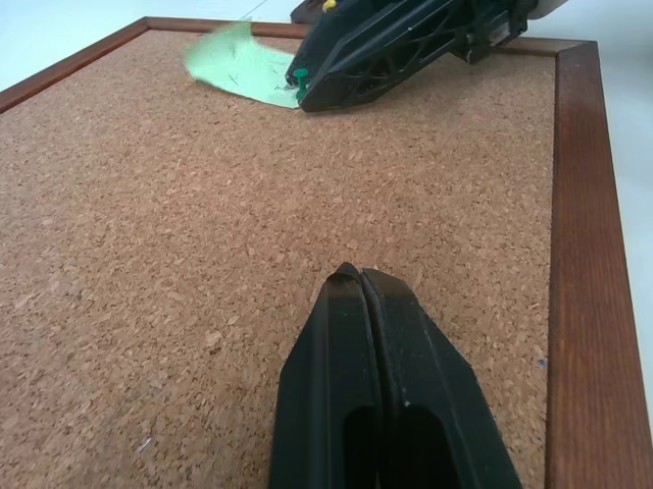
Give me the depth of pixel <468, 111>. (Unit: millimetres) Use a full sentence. From where the picture was taken, pixel <468, 111> is about 168 mm away.
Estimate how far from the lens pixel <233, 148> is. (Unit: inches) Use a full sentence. In camera coordinates, pixel <233, 148> has a depth of 6.4 in.
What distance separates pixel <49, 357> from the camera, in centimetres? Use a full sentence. Along the camera's viewing axis, pixel <49, 357> is 10.2 cm out.
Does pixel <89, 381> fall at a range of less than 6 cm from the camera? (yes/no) No
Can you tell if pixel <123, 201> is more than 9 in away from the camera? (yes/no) No
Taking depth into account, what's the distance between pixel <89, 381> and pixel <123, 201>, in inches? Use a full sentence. distance from pixel <89, 381> to pixel <123, 201> is roughly 2.8 in
